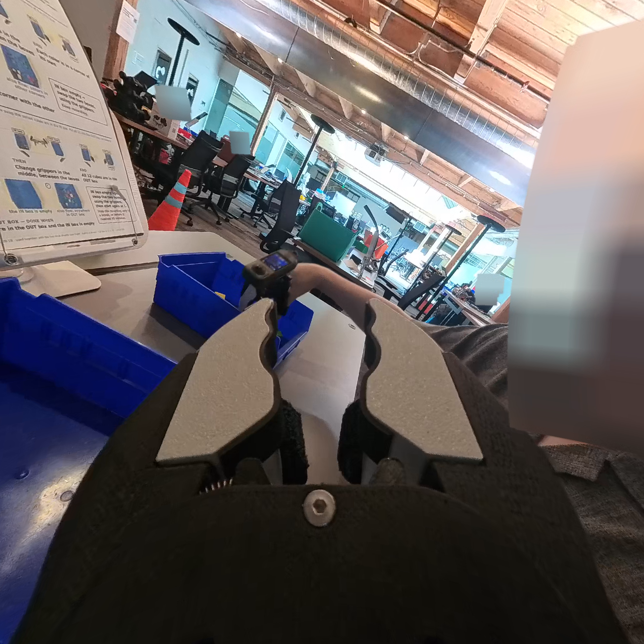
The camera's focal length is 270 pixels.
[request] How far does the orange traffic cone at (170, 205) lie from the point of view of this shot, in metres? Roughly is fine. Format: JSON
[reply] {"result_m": 2.08}
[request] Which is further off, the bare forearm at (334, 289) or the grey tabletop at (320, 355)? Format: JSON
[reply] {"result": "grey tabletop"}
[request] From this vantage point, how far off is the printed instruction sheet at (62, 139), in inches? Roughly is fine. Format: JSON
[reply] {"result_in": 15}
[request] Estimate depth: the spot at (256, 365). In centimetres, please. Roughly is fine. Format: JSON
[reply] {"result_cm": 9}
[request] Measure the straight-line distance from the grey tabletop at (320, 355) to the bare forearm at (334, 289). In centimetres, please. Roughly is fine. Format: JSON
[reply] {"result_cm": 23}
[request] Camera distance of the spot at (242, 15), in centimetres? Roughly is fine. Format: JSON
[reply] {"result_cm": 392}
